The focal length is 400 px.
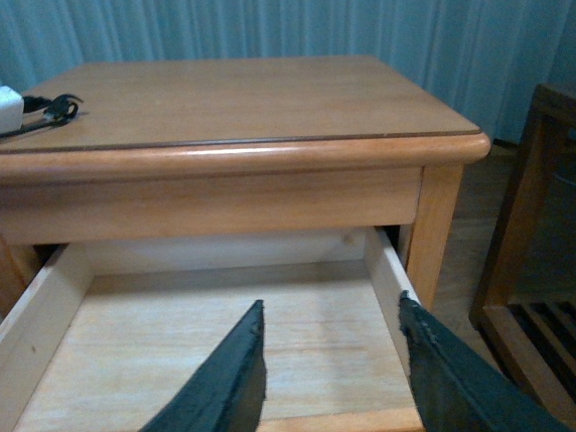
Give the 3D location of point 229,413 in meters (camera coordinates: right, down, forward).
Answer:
(-0.010, 0.032, 0.065)

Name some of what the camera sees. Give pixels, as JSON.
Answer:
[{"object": "dark slatted stand", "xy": [546, 236]}]

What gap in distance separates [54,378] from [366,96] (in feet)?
1.42

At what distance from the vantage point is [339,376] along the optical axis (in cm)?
35.9

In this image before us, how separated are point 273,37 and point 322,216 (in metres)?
1.11

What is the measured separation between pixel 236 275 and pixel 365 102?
0.25 m

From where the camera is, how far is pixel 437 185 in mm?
361

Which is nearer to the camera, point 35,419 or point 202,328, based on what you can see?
point 35,419

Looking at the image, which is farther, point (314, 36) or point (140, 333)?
point (314, 36)

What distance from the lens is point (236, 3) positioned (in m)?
1.23

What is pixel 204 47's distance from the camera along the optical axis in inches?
50.55

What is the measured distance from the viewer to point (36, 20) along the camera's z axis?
3.806ft

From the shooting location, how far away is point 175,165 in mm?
326

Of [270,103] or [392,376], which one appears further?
[270,103]

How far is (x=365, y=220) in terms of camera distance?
1.235 ft

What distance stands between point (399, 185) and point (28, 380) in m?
0.37

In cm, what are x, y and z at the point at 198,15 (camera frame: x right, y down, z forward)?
(-27.2, -61.4, 123.1)

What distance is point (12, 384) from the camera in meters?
0.32
